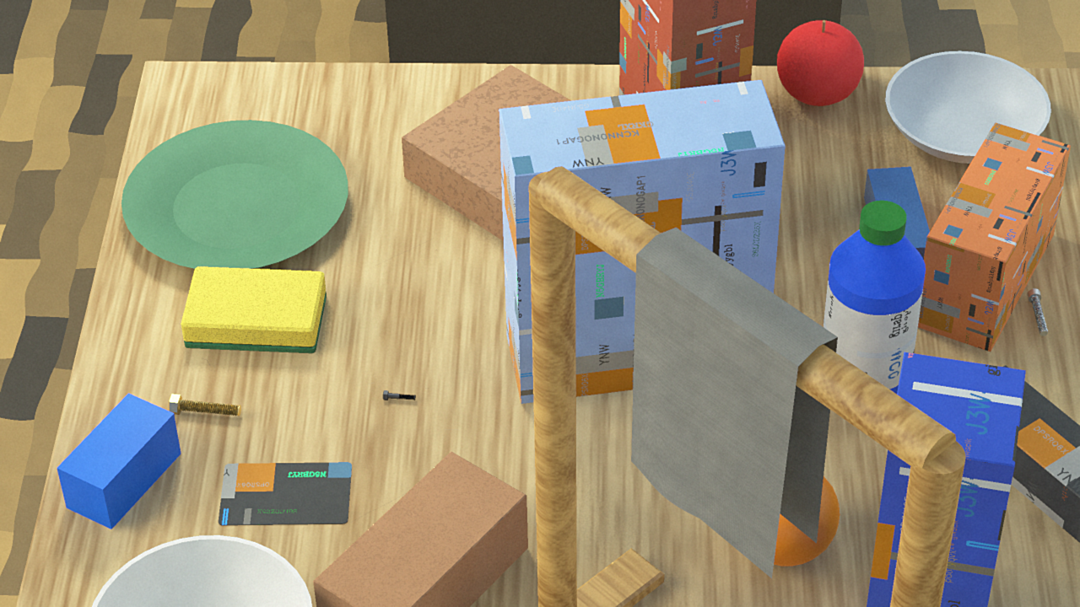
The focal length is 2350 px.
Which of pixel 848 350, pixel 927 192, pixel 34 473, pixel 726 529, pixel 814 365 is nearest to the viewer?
pixel 814 365

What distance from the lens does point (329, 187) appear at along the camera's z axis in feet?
5.816

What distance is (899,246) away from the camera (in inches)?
60.87

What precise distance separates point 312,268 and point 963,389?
566 mm

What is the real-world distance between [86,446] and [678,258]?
1.818 ft

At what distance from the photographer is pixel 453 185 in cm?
175.4

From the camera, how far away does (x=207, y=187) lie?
1.788m

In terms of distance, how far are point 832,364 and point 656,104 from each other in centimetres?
45.5

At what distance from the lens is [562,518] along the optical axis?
138.4 centimetres

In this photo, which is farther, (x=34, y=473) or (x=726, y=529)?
(x=34, y=473)

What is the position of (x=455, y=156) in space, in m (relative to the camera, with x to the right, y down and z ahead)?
(-0.063, -0.110, 1.753)

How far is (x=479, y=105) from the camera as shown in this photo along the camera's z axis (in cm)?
179.4

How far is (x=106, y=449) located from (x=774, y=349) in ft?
1.951

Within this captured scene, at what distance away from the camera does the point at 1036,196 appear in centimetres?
164.2

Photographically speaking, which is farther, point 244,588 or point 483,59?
point 483,59

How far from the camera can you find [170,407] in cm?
161.9

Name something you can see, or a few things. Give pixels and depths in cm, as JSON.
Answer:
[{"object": "bowl", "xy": [963, 102], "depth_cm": 184.7}, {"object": "box", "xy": [991, 235], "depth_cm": 161.5}]

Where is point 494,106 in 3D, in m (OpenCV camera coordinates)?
(-0.034, -0.150, 1.793)
